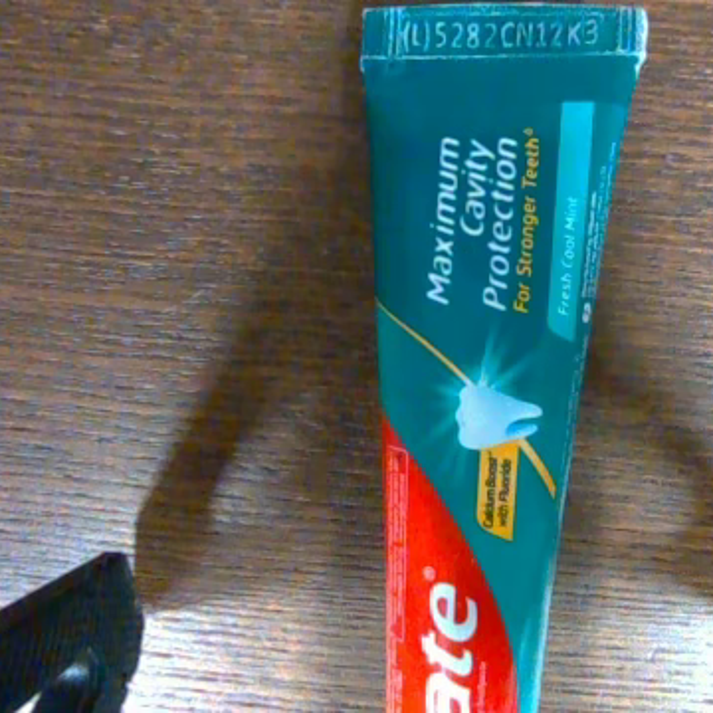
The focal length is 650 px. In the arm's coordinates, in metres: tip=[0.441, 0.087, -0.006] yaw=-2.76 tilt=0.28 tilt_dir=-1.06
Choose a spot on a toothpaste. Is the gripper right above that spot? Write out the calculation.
Toothpaste: at (500, 80)
Going straight down, the gripper lands at: (447, 585)
Offset right in the picture ~ 0.005 m
Offset up in the picture ~ 0.069 m
Picture right, in the arm's axes = (cos(yaw), sin(yaw)) = (cos(-2.76), sin(-2.76)) = (-0.928, -0.372)
Picture up, in the arm's axes = (-sin(yaw), cos(yaw)) = (0.372, -0.928)
Move = offset right * picture right + offset up * picture up = 0.005 * (-0.928, -0.372) + 0.069 * (0.372, -0.928) = (0.021, -0.066) m
Goal = tip + move = (0.441, 0.087) + (0.021, -0.066) = (0.462, 0.021) m
Length of the move = sqrt(0.021**2 + (-0.066)**2) = 0.069 m
Lined up (within 0.02 m)? 0.069 >= 0.02, so no
